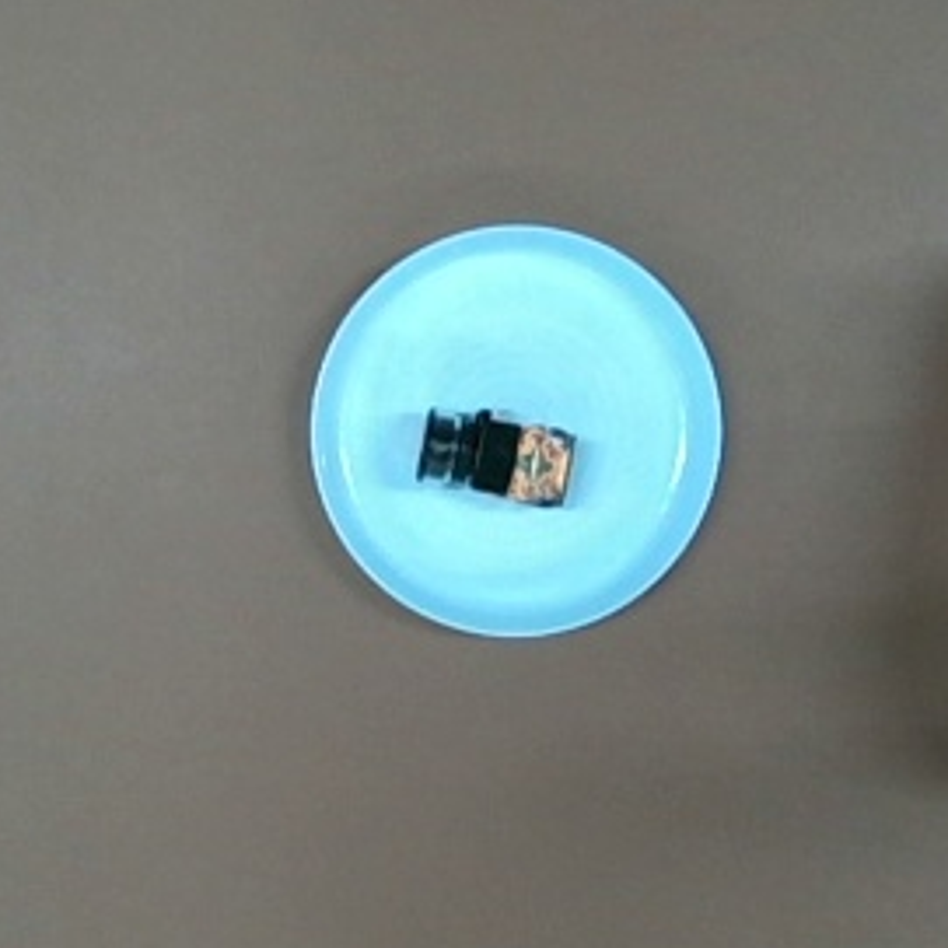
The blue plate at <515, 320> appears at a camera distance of six hundred twenty-five millimetres.
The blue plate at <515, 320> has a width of one hundred eighty-six millimetres.
